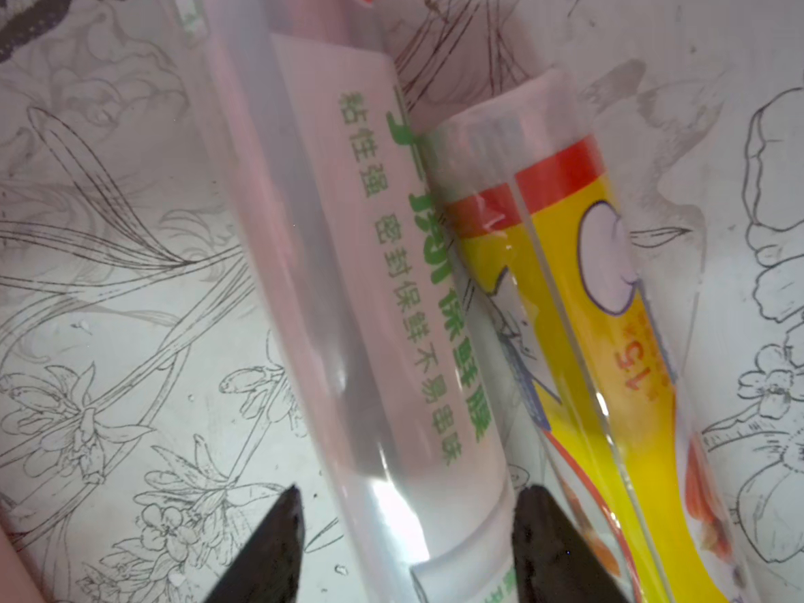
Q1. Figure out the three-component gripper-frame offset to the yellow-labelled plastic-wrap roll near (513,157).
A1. The move is 0.8 in right, 2.4 in up and 1.5 in forward.

